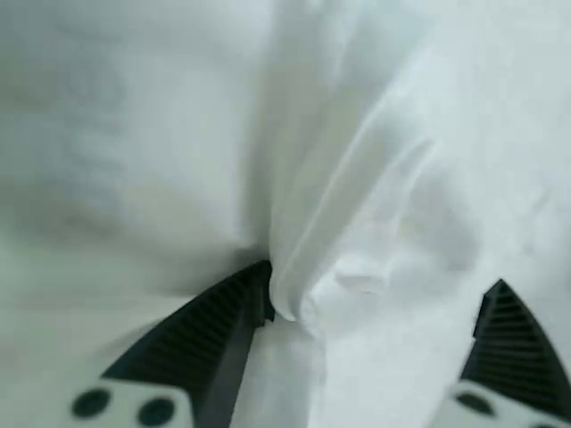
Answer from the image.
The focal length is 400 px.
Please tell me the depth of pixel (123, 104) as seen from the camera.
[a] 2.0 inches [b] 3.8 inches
b
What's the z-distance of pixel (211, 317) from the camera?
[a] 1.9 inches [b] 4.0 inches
b
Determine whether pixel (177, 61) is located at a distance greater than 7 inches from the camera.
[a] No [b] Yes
a
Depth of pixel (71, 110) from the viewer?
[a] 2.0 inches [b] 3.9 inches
b
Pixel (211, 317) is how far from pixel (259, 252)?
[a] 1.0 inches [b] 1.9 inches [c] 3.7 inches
a
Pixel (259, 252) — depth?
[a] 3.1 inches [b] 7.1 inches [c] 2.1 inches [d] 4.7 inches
d
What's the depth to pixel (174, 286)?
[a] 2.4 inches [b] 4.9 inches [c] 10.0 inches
b
